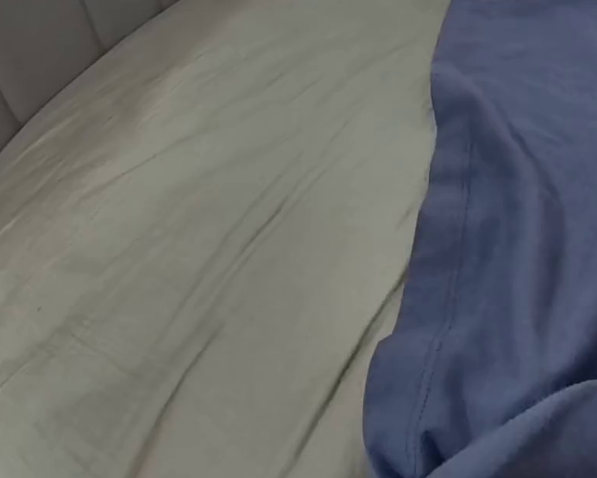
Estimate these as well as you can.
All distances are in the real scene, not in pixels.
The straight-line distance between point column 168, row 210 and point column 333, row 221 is ten centimetres.
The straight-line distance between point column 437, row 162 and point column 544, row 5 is twenty-four centimetres.
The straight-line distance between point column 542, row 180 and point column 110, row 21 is sixty-one centimetres.
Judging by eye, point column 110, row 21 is fifty-six centimetres from the camera.
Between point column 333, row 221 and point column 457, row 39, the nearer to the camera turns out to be point column 333, row 221.
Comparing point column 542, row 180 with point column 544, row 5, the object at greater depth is point column 544, row 5.
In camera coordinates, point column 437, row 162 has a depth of twenty centimetres.
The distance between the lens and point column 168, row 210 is twenty-three centimetres.
